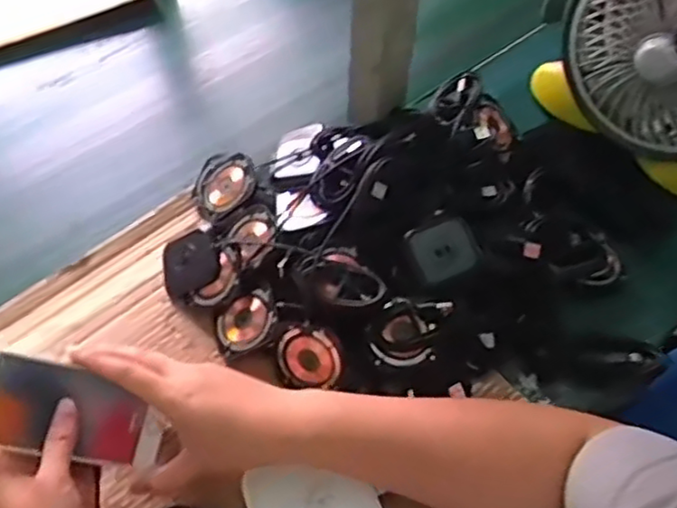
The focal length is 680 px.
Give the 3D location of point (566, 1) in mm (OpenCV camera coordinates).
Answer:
(229, -254, 686)

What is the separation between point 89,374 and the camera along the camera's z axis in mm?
468

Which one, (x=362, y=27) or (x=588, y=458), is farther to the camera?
(x=362, y=27)

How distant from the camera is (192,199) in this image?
65.5 cm

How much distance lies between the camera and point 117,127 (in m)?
0.773

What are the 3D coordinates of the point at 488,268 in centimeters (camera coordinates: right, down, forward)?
(12.4, 1.2, 56.2)

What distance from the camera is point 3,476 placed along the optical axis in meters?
0.437

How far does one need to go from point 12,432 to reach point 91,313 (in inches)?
6.10

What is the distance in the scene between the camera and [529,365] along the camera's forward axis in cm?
57.0

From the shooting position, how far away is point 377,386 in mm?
551

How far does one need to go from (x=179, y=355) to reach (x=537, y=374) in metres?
0.303

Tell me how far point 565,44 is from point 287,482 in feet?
1.676

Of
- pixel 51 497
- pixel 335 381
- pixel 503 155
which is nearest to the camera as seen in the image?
pixel 51 497

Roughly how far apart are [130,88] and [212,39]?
0.145 m

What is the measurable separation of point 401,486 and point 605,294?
0.273 m

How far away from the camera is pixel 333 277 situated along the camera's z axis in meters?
0.548

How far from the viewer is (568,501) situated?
440 mm

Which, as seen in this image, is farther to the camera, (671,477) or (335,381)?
(335,381)

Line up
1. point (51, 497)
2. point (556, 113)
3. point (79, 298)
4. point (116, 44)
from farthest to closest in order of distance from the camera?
point (116, 44)
point (556, 113)
point (79, 298)
point (51, 497)

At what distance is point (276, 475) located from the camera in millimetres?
481

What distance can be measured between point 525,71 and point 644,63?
0.519 feet

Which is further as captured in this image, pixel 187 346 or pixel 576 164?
pixel 576 164

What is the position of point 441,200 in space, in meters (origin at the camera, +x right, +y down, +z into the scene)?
(0.089, -0.046, 0.586)
